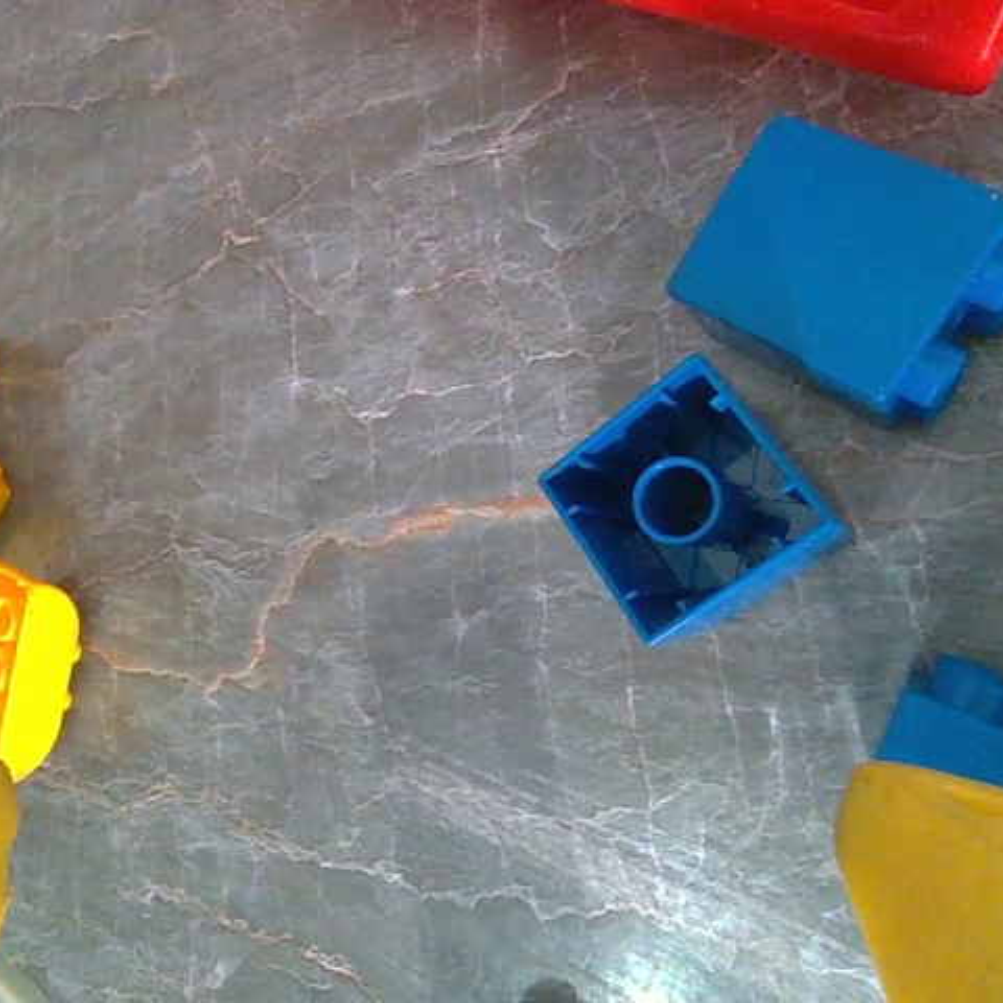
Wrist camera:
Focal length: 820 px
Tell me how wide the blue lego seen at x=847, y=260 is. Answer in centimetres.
3.3 centimetres
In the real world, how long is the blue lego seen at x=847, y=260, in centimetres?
5.0 centimetres
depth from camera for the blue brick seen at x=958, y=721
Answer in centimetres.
10.8 centimetres
